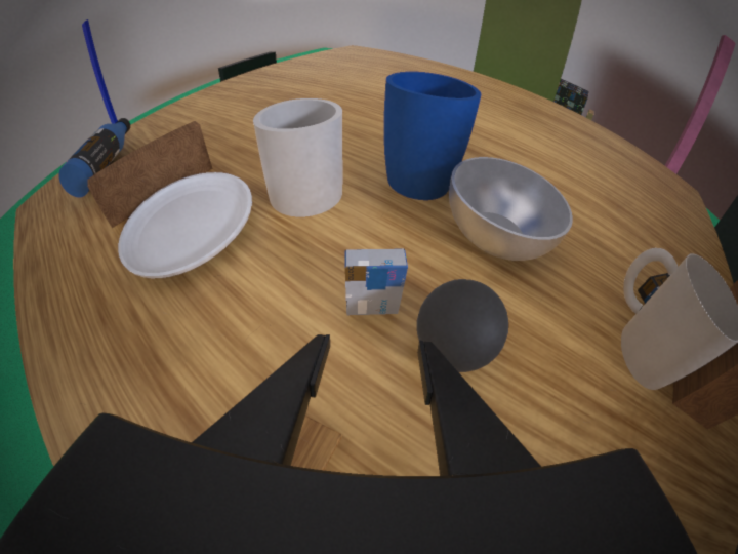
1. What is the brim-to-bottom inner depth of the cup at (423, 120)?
104mm
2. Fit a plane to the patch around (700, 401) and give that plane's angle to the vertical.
0°
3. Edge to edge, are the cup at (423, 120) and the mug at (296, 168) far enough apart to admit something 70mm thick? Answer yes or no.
no
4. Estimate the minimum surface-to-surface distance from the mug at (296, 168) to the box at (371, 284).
93mm
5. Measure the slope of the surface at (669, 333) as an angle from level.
88°
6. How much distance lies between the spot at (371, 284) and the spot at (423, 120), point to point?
137mm
